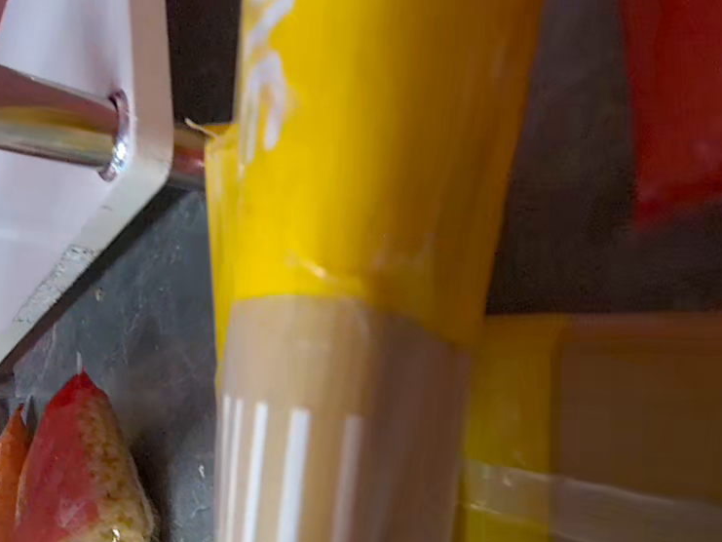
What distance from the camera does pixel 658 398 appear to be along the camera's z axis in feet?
0.413

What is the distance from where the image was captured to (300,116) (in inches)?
3.12

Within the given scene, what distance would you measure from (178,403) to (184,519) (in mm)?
54

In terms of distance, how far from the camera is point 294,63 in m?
0.081

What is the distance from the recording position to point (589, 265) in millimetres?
168

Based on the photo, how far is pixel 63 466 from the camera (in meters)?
0.300

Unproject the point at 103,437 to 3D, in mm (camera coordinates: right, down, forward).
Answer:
(-133, 80, 313)

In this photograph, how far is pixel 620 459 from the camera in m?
0.129

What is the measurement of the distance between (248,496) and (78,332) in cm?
43.3

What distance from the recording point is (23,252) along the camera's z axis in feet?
1.124

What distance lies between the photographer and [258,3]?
0.085 m

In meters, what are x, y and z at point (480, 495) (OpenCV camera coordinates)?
(0.026, 0.048, 0.149)

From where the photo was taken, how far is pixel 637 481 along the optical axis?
0.126 metres

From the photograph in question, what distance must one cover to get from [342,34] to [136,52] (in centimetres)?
18.1

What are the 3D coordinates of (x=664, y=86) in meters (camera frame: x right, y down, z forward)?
(0.055, -0.031, 0.140)
